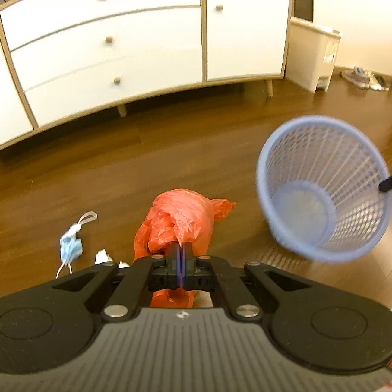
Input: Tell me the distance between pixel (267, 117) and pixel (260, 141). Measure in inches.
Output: 6.8
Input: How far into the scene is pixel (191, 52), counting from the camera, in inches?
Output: 24.9
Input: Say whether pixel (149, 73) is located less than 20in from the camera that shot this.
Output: No.
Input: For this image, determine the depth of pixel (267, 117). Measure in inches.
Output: 31.7
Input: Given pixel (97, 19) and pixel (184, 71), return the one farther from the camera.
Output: pixel (184, 71)
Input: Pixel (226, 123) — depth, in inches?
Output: 30.2
